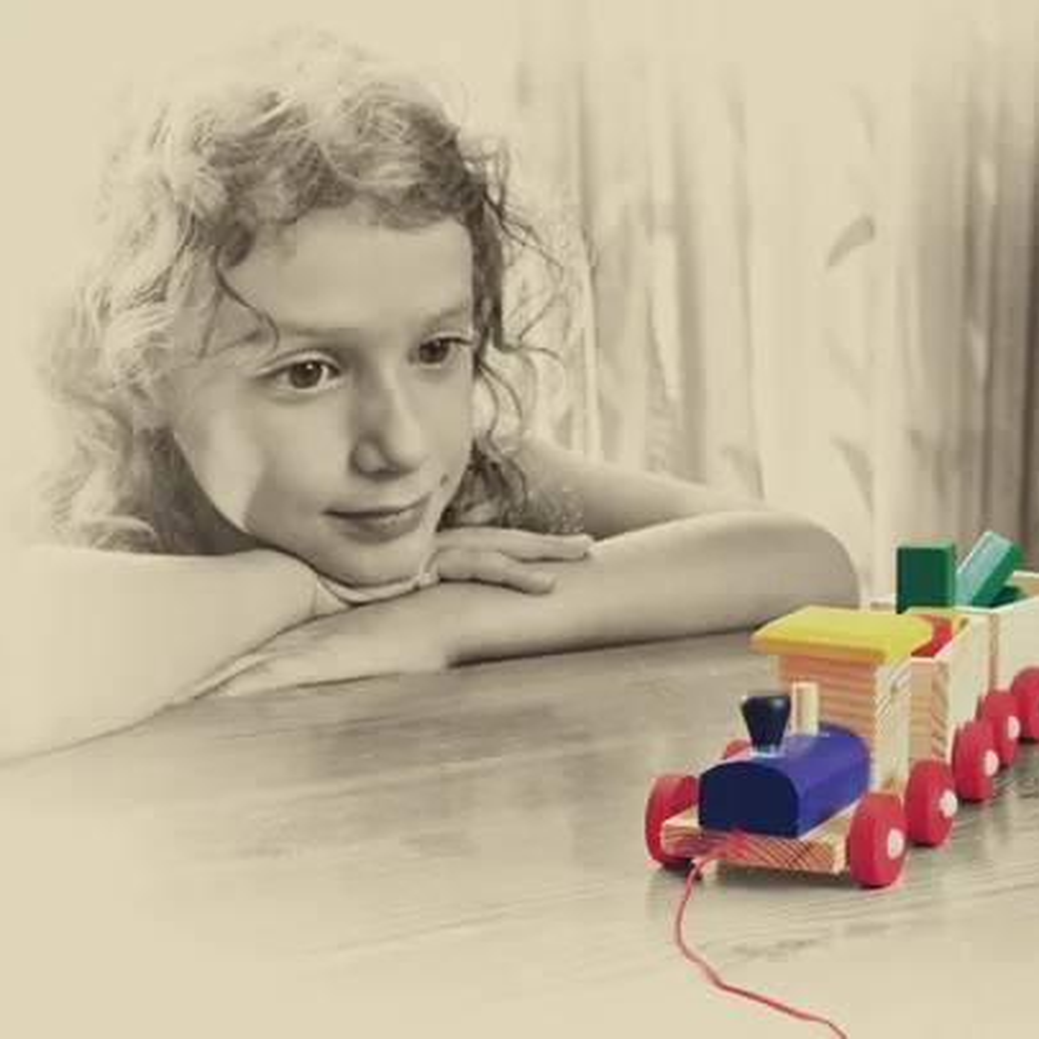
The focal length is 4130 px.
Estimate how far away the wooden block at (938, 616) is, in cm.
141.6
